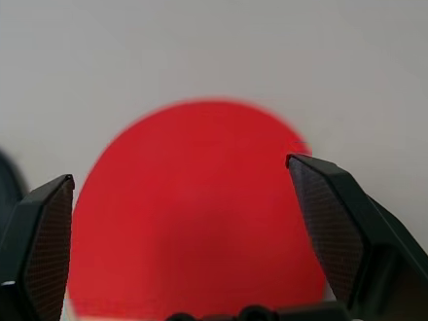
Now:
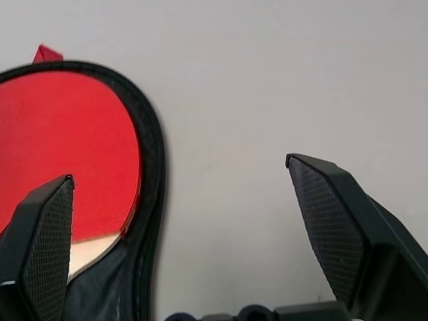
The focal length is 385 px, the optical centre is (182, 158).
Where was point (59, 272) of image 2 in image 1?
on the gripper
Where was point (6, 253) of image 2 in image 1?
on the gripper
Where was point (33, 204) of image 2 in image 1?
on the gripper
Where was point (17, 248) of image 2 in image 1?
on the gripper
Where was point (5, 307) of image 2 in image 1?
on the gripper
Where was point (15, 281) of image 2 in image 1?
on the gripper
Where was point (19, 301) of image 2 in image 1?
on the gripper
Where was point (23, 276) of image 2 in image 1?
on the gripper
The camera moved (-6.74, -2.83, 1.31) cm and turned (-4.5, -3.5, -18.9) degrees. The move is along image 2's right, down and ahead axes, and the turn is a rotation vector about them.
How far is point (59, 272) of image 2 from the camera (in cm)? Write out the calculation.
In image 1: it moves with the camera, so can't triangulate
Depth ≈ 10.4 cm
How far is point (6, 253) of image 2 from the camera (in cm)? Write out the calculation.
In image 1: it moves with the camera, so can't triangulate
Depth ≈ 8.5 cm
